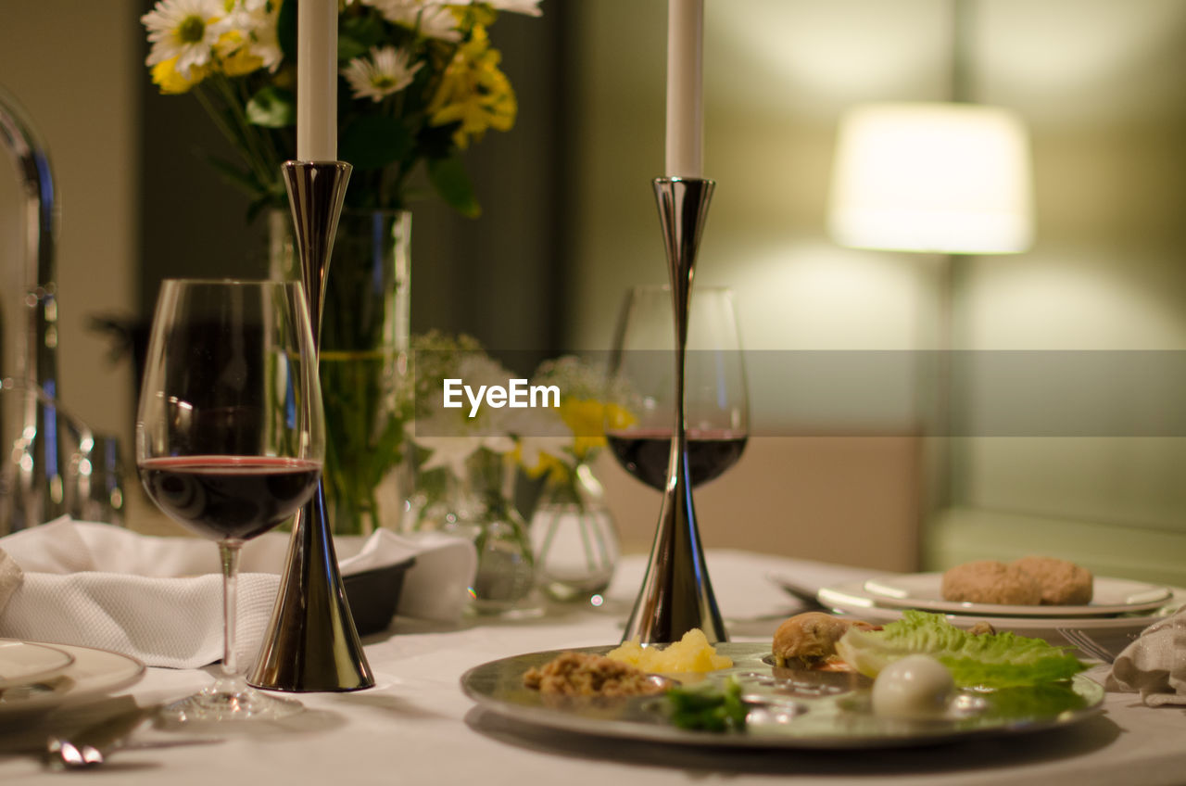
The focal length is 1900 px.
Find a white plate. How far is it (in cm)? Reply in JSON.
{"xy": [934, 597], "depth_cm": 120.4}
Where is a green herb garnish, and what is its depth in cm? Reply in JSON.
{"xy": [960, 652], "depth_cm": 93.4}
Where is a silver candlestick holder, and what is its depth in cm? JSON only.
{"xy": [311, 561], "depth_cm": 101.0}
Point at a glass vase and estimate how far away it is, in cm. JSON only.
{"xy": [362, 360], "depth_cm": 123.6}
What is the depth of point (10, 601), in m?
1.046
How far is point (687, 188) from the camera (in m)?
1.090
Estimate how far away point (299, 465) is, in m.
0.923
